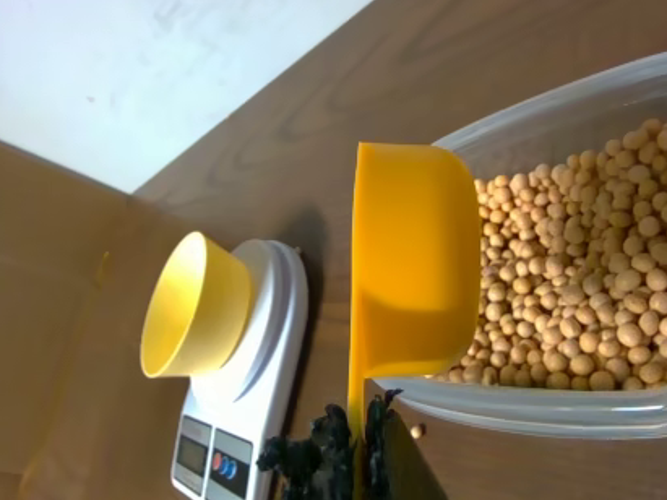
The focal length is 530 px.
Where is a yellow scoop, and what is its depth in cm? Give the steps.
Location: (416, 205)
Opposite edges: (351, 291), (477, 295)
Span in the image = √((477 - 351)² + (295 - 291)²) = 126 px
True span ≈ 2.6 cm
Distance from the camera = focal length · true span / span in the image = 530 · 2.6 / 126 = 10.9 cm
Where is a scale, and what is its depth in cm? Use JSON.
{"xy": [236, 405], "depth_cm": 40.4}
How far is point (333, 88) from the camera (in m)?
0.520
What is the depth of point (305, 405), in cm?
37.4
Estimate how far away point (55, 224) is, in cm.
107.4
